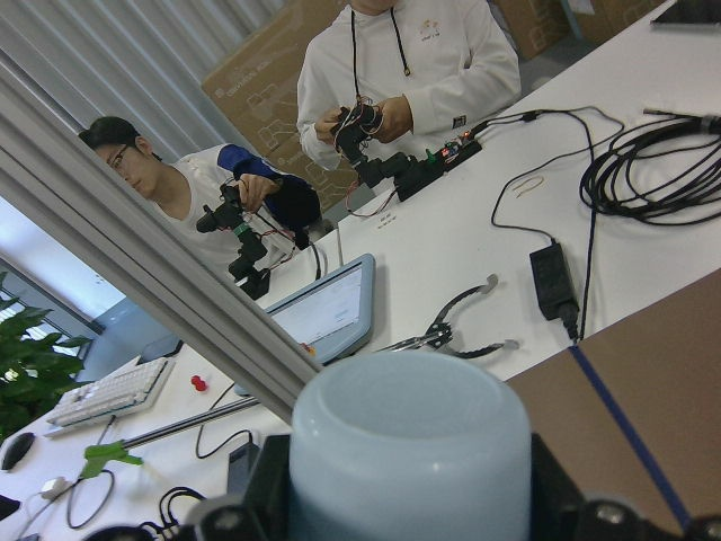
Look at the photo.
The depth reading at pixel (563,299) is 0.646m.
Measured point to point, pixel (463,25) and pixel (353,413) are 1.385m apart.
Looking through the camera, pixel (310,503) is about 0.118m away.
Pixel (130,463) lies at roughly 0.959m from the camera.
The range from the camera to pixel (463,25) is 1.317m.
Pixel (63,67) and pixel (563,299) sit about 3.209m from each other.
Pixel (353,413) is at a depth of 0.121m.
